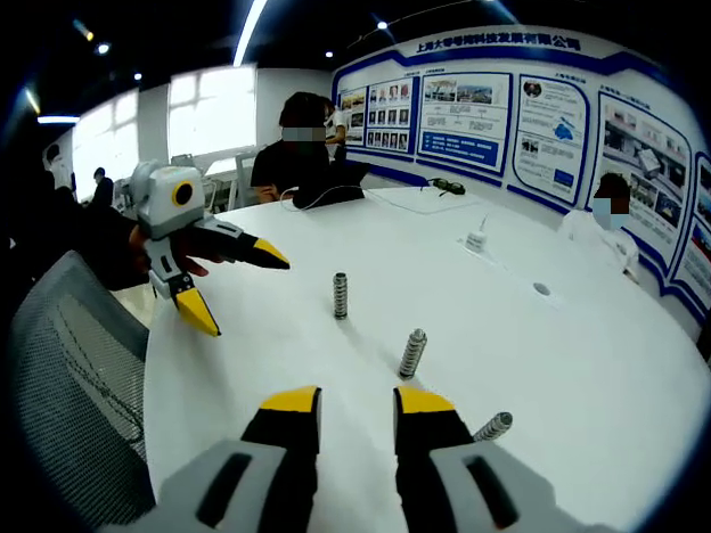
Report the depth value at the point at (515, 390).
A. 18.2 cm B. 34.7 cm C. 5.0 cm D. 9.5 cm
A
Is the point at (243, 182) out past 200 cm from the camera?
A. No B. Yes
A
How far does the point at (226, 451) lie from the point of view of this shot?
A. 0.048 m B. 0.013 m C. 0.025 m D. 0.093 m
A
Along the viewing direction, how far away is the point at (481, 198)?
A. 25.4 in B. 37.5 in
B
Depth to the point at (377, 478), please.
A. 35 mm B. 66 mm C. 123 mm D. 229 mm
C
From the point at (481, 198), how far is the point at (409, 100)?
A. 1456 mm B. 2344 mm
B
